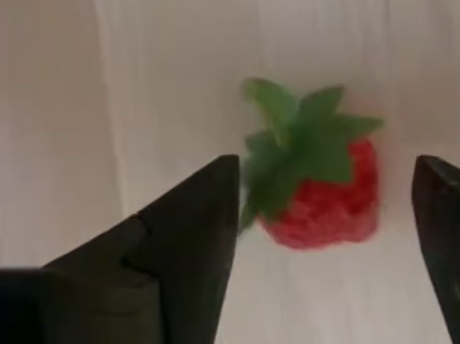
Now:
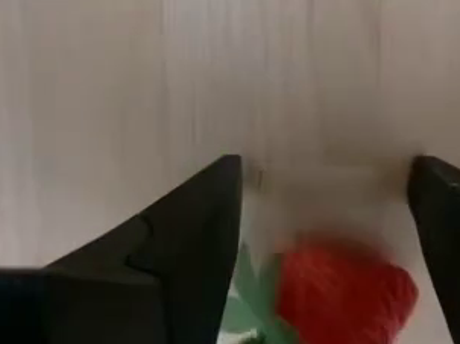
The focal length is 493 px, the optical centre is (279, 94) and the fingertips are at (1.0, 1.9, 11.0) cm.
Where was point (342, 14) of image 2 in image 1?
[415, 14]
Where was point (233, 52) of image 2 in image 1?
[321, 54]
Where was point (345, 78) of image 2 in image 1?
[418, 69]
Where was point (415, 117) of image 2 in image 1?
out of view
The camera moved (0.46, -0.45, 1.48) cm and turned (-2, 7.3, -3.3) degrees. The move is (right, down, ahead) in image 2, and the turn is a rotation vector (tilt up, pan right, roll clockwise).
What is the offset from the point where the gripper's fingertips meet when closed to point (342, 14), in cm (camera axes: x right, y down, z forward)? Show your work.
Same point in image 1: (415, 14)
Lens distortion: small
Without the rotation = (415, 14) rotated by (2, -7.3, 3.3) degrees = (355, 5)
Parallax in x = 355 - 342 = 13 px
Pixels from centre = 355 - 279 = 76 px
Depth = (focal length * move right - pixels from centre * move ahead) / parallax = (493 * 0.46 - 76 * 1.48) / 13 = (226.78 - 112.48) / 13 = 114.3 / 13 = 8.8 cm
Right of the camera = (x - centre x) * depth / focal length = (342 - 279) * 8.8 / 493 = 1.1 cm
Down from the camera = (y - centre y) * depth / focal length = (14 - 94) * 8.8 / 493 = -1.4 cm
From the fingertips = (right, down, depth) - fingertips = (1.1, -1.4, 8.8) - (1.0, 1.9, 11.0) = (0.1, -3.3, -2.2) cm
Is that point where the fingertips would close? no
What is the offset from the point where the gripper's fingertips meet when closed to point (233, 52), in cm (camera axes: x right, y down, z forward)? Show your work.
Same point in image 1: (321, 54)
Lens distortion: small
Without the rotation = (321, 54) rotated by (2, -7.3, 3.3) degrees = (261, 37)
Parallax in x = 261 - 233 = 28 px
Pixels from centre = 261 - 279 = -18 px
Depth = (focal length * move right - pixels from centre * move ahead) / parallax = (493 * 0.46 - (-18) * 1.48) / 28 = (226.78 - (-26.64)) / 28 = 253.42 / 28 = 9.1 cm
Right of the camera = (x - centre x) * depth / focal length = (233 - 279) * 9.1 / 493 = -0.8 cm
Down from the camera = (y - centre y) * depth / focal length = (52 - 94) * 9.1 / 493 = -0.8 cm
From the fingertips = (right, down, depth) - fingertips = (-0.8, -0.8, 9.1) - (1.0, 1.9, 11.0) = (-1.8, -2.7, -1.9) cm
Is that point where the fingertips would close? no
